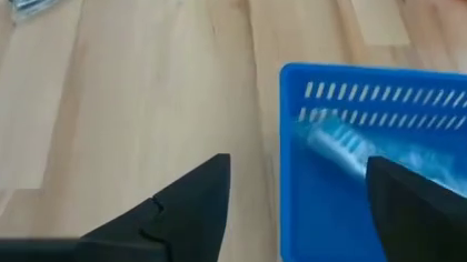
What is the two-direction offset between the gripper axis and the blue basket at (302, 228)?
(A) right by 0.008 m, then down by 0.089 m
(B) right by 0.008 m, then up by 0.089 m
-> (A) right by 0.008 m, then down by 0.089 m
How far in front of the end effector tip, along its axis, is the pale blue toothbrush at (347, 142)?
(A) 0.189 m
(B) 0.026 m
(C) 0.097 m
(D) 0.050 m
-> (C) 0.097 m
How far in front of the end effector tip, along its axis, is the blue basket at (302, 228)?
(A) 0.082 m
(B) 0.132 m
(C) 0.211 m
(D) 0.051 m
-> (A) 0.082 m
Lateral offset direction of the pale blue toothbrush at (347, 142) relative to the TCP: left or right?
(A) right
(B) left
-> (A) right
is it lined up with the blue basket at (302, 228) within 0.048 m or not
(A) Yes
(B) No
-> (B) No
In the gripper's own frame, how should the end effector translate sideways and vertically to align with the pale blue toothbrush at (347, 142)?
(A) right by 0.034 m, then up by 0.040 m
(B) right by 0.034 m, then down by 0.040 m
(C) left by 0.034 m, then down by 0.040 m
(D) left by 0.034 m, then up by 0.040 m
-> (B) right by 0.034 m, then down by 0.040 m
